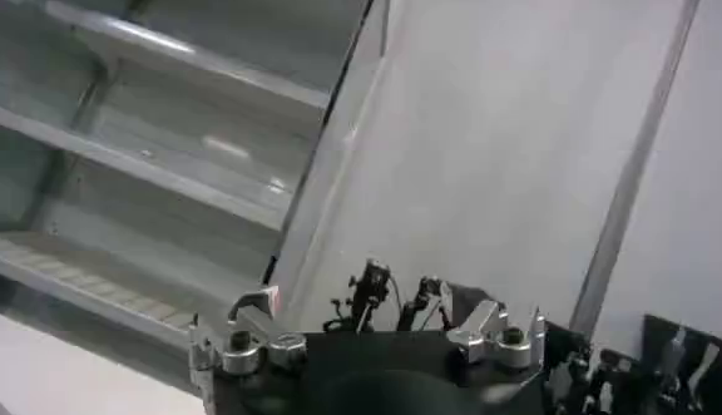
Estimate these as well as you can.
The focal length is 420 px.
Q1. Can you tell how far the point at x=26, y=406 is from the camera?
a: 80 cm
b: 130 cm
c: 30 cm
d: 49 cm
A1. d

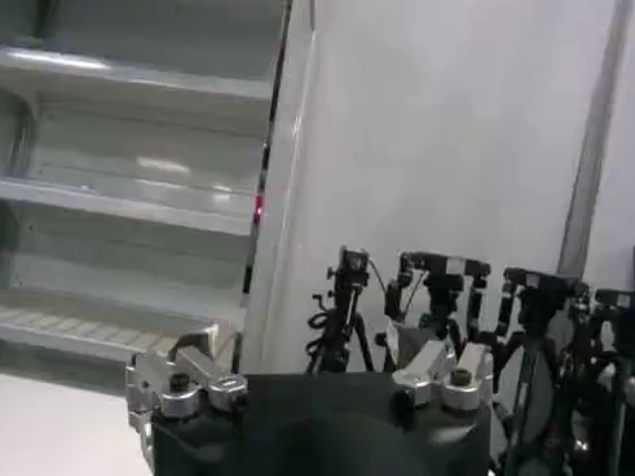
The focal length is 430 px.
Q2. Can you tell how far the point at x=585, y=422 is from the camera?
a: 112 cm
b: 69 cm
A2. a

